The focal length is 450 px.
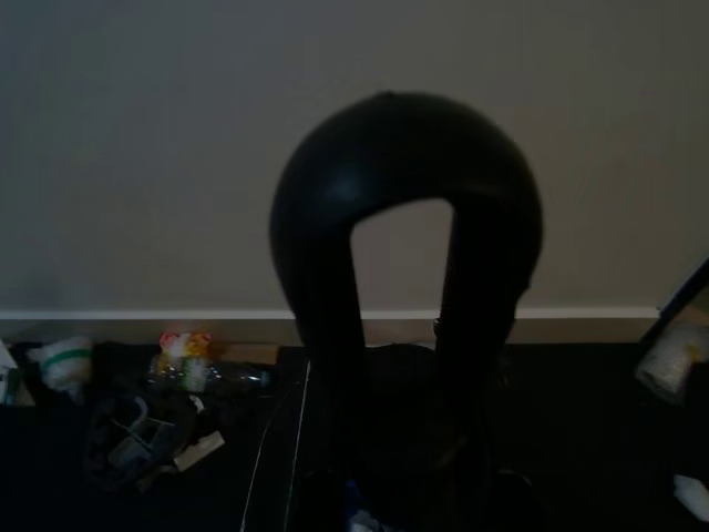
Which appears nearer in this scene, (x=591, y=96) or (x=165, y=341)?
(x=591, y=96)

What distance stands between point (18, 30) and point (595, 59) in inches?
23.03

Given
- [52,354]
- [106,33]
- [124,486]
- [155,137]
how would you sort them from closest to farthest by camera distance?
1. [106,33]
2. [155,137]
3. [124,486]
4. [52,354]

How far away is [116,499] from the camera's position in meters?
0.674

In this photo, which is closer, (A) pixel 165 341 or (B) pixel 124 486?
(B) pixel 124 486

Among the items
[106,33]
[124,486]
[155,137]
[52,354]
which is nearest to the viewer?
[106,33]

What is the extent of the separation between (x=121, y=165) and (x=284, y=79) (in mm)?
246

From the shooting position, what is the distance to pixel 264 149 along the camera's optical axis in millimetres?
544

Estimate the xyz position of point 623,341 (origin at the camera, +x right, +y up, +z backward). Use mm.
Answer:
(495, -141, -816)

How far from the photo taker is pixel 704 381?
0.765m

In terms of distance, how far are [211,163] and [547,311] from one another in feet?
1.927

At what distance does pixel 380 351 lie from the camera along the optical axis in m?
0.093

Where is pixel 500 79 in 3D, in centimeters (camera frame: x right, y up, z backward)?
(15.7, 19.7, -47.4)

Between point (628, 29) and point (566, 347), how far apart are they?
55.4 cm

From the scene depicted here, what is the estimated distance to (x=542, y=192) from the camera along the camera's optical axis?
22.90 inches

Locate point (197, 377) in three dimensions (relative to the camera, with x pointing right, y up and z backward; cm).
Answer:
(-25.7, -18.7, -74.6)

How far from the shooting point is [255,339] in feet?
2.690

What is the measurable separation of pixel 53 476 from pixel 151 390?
0.180m

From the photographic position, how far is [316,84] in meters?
0.484

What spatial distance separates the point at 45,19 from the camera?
444mm

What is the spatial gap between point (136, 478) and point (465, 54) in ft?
2.370

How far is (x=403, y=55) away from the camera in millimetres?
459

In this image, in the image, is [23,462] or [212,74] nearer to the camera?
[212,74]
